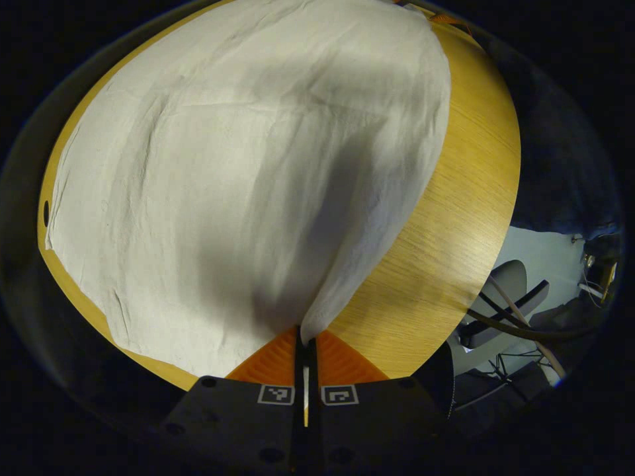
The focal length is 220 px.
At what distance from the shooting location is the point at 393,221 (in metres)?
0.142

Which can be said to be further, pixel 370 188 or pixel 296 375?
pixel 370 188

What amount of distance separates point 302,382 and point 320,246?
0.099m

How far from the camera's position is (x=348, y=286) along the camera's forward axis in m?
0.149

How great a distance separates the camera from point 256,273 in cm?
15.3

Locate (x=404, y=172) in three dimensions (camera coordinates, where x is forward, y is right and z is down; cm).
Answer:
(13.2, 6.1, -5.2)

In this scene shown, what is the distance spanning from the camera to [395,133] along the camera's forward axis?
0.124m

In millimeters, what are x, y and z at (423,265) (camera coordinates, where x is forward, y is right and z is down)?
(154, 85, 25)

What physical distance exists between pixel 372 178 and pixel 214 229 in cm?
12.1

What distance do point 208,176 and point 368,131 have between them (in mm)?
122

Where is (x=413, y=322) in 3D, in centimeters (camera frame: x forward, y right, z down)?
(16.5, 8.9, 8.7)

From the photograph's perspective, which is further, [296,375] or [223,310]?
[223,310]

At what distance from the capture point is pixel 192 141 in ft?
0.431

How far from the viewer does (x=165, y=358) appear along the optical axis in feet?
0.593

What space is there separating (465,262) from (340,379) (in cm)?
14.9

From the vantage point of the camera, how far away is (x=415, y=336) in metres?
0.169

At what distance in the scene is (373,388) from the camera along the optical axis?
0.059 meters

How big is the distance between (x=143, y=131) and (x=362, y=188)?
213mm

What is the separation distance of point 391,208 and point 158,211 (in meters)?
0.190

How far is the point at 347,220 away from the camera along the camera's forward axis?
0.463 feet
